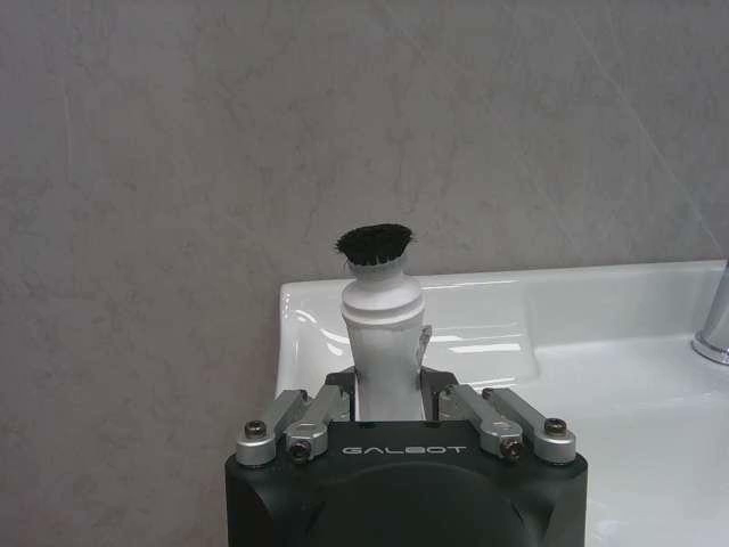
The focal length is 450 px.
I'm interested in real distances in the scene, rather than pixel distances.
Straight-line distance, the spot at pixel 308,266 to the spot at pixel 657,248? Answer in a sentence.

Between the spot at pixel 308,266 and the spot at pixel 657,248, the distance is 33.8 centimetres.

How far away from the viewer does the spot at pixel 308,266 sit? Answer in a sentence.

The spot at pixel 308,266 has a depth from the camera of 39.3 centimetres.

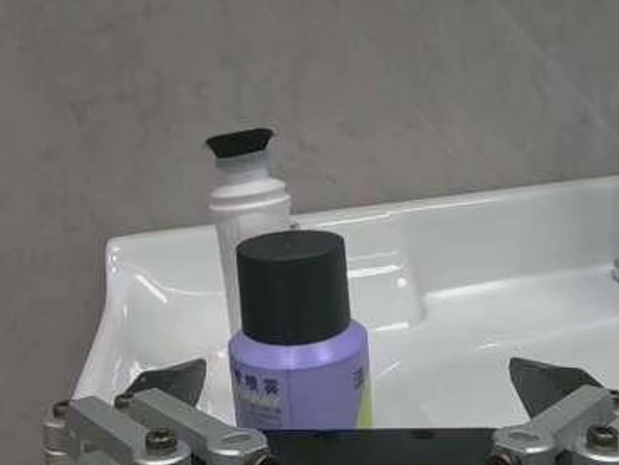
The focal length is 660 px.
Straight-line distance, the spot at pixel 415,31 to the spot at pixel 259,168? Answer in a sentence.

Between the spot at pixel 415,31 and the spot at pixel 259,168, the distance is 23.3 centimetres.

How far away from the viewer does the spot at pixel 0,301 sit? Answer in a sentence.

The spot at pixel 0,301 has a depth from the camera of 47.5 centimetres.

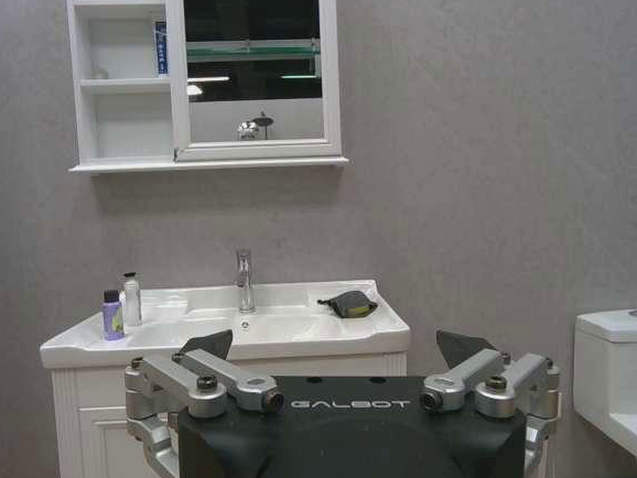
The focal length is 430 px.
Straight-line distance, the spot at pixel 40,236 to the spot at pixel 493,66? Answer in a sentence.

Between the spot at pixel 40,236 and the spot at pixel 493,66, the distance is 152.0 centimetres.

How far away from the viewer does the spot at pixel 95,349 sit? Answer in a sentence.

The spot at pixel 95,349 has a depth from the camera of 89.5 centimetres.

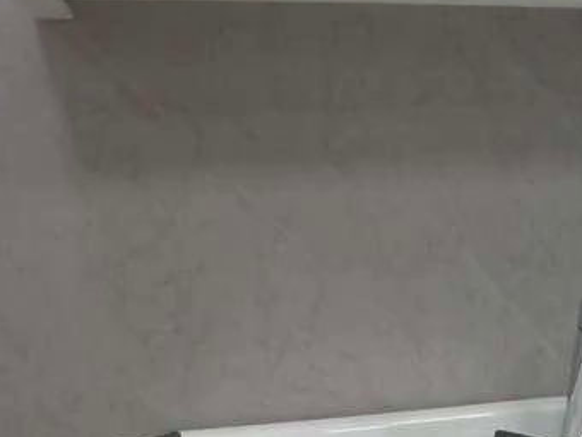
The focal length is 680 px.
Straight-line distance, the spot at pixel 5,29 to the spot at pixel 355,240? Answer in a sentence.

Between the spot at pixel 5,29 and the spot at pixel 355,240, the distance is 33.8 centimetres.

How far away from the viewer does the spot at pixel 5,29 sit? Answer in a sentence.

The spot at pixel 5,29 has a depth from the camera of 55.5 centimetres.

